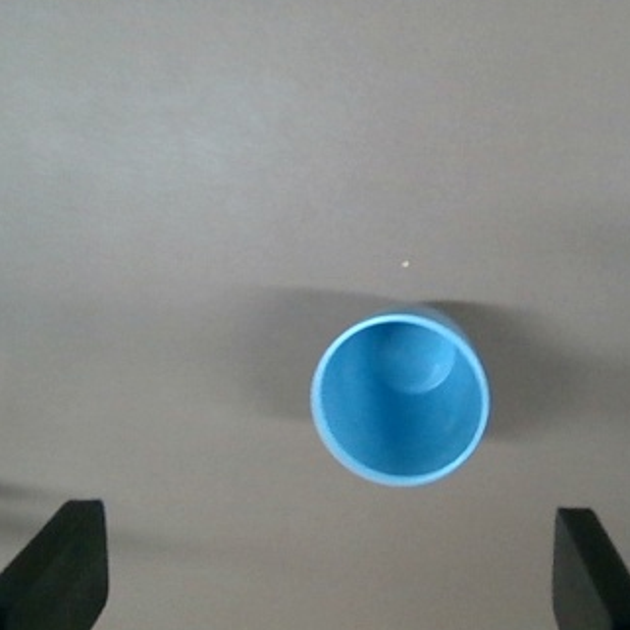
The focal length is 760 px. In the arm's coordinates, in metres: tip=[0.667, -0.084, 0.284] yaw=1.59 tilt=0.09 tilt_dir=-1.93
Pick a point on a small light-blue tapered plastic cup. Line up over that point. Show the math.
Small light-blue tapered plastic cup: at (401, 391)
Where the gripper would land: (403, 342)
Error right in the picture ≈ -0.002 m
Error up in the picture ≈ -0.029 m
Picture right, in the arm's axes = (cos(yaw), sin(yaw)) = (cos(1.59), sin(1.59)) = (-0.019, 1.000)
Picture up, in the arm's axes = (-sin(yaw), cos(yaw)) = (-1.000, -0.019)
Move = error right * picture right + error up * picture up = -0.002 * (-0.019, 1.000) + (-0.029) * (-1.000, -0.019) = (0.029, -0.001) m
Goal = tip + move = (0.667, -0.084) + (0.029, -0.001) = (0.696, -0.085) m
Length of the move = sqrt(0.029^2 + (-0.001)^2) = 0.029 m
Lined up to begin with (within 0.02 m)? 0.029 >= 0.02, so no
